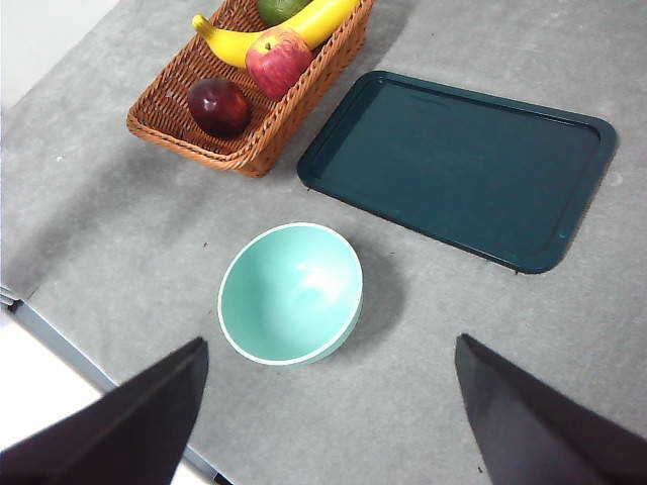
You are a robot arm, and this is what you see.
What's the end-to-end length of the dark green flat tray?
0.270 meters
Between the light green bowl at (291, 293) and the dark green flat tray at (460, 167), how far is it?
0.197 meters
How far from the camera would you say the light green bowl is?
0.416 meters
